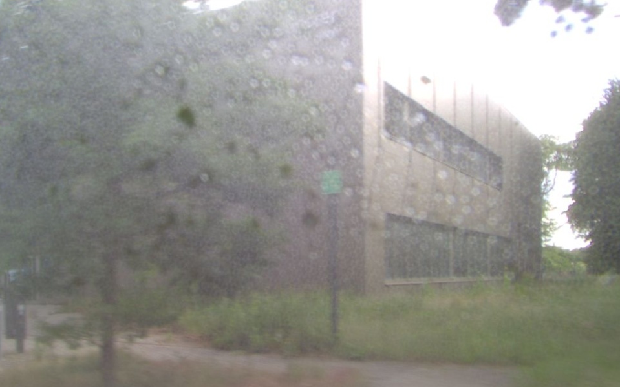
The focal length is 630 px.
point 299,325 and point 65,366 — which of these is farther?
point 299,325

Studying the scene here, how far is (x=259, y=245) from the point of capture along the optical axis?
8.28 meters

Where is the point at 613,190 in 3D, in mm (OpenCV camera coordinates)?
(21333, -37, 47245)

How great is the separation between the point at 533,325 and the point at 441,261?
36.3m

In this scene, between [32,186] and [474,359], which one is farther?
[474,359]

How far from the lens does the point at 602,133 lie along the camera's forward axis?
47526 millimetres

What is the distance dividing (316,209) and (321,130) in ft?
39.3

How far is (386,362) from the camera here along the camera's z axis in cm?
1021

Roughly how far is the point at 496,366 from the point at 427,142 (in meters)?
15.9

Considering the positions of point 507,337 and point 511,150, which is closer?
point 507,337

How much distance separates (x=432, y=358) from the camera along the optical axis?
33.6ft

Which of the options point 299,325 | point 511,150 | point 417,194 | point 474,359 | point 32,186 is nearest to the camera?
point 32,186

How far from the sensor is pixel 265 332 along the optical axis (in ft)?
39.7

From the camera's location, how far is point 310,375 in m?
7.96

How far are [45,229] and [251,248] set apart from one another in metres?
2.79

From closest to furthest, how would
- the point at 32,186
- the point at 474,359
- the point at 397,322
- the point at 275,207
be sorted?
the point at 275,207 < the point at 32,186 < the point at 474,359 < the point at 397,322

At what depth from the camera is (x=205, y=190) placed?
5.68 m

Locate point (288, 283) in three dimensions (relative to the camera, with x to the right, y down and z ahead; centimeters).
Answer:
(-63, 244, 1776)

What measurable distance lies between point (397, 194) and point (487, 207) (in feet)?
39.6

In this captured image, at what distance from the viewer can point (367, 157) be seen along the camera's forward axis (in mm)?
19615

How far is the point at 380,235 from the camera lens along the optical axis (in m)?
19.9

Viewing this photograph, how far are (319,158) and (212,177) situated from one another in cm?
1454

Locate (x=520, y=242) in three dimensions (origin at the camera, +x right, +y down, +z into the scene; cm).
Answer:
(1263, 292, 3949)
